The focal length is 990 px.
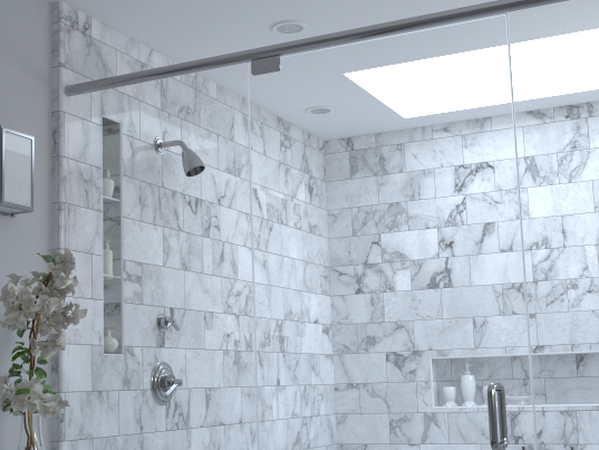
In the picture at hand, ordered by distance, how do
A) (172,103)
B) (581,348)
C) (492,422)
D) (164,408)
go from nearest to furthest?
(492,422) < (164,408) < (581,348) < (172,103)

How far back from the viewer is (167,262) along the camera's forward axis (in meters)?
6.72

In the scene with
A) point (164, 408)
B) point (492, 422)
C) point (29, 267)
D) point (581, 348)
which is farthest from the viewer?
point (581, 348)

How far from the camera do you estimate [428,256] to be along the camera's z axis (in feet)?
24.1

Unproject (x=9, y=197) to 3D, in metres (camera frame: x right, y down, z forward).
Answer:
(-0.91, -0.09, 3.06)

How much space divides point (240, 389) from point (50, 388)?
348 cm

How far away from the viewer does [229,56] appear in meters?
3.19

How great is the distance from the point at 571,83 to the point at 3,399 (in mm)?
5773

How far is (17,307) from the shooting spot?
2.89 metres

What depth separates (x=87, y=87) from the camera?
3414mm

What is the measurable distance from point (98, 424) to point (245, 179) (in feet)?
7.67

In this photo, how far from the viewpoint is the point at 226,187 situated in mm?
7334

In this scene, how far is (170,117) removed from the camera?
7497 mm

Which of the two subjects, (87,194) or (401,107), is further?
(401,107)

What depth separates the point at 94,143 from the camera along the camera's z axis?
7.21 meters

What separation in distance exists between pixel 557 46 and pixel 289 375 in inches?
132

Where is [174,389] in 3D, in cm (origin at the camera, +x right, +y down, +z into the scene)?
(-77, 101, 604)

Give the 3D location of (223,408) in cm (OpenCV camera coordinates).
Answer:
(-48, 117, 627)

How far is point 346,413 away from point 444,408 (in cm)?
72

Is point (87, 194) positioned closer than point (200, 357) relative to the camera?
No

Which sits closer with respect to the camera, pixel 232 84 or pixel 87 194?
pixel 87 194

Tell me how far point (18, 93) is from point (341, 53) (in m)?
4.39

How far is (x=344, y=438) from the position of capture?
22.7 ft
